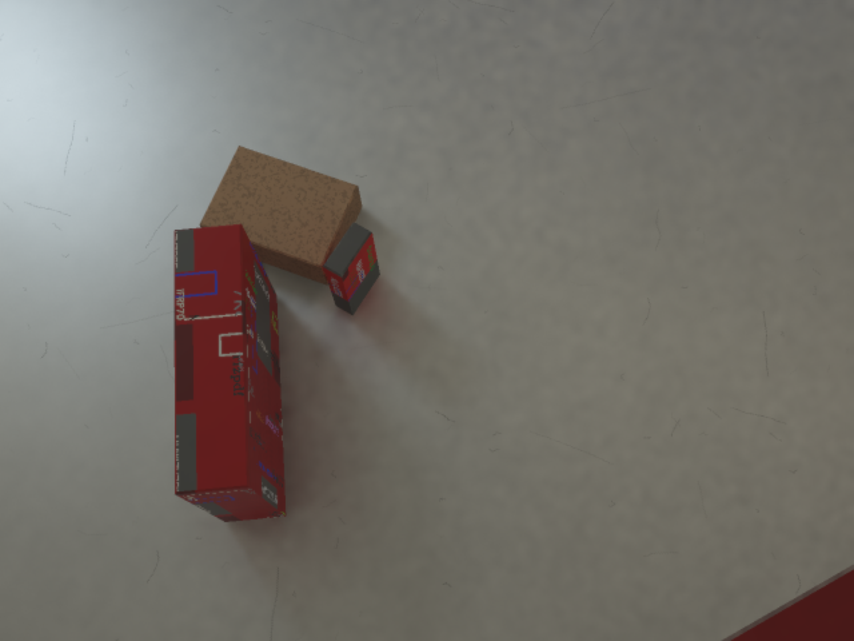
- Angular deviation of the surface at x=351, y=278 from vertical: 0°
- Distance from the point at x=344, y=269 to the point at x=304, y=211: 0.053 m
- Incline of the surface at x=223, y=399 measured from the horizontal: 0°
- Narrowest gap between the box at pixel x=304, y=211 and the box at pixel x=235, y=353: 0.013 m
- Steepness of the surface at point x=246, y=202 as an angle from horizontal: 0°
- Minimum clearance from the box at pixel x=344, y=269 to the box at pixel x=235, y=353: 0.028 m
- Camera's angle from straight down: 19°
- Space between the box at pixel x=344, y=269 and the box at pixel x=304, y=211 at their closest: 0.009 m
